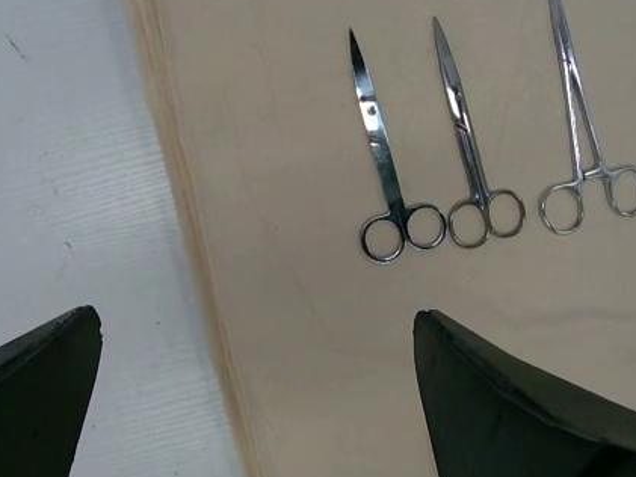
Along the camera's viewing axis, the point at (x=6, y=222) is 33.1 cm out.
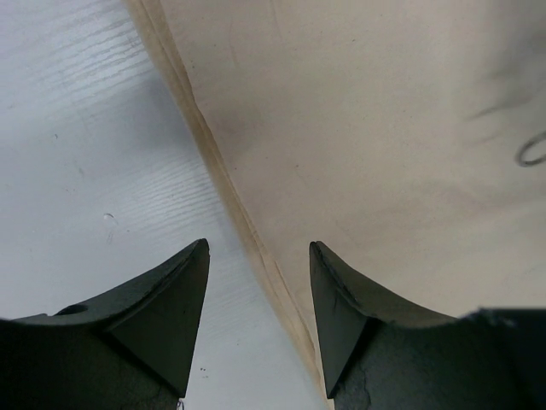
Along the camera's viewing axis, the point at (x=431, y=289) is 31.1 cm out.
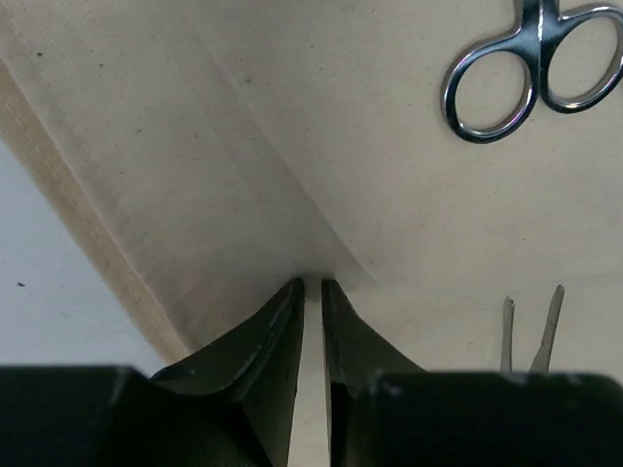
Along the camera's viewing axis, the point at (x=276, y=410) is 9.6 cm out.
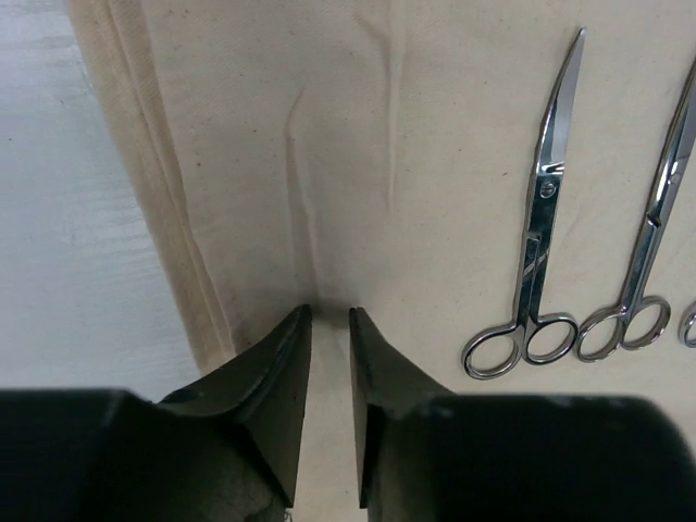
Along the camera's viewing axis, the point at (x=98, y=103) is 10.2 cm out.
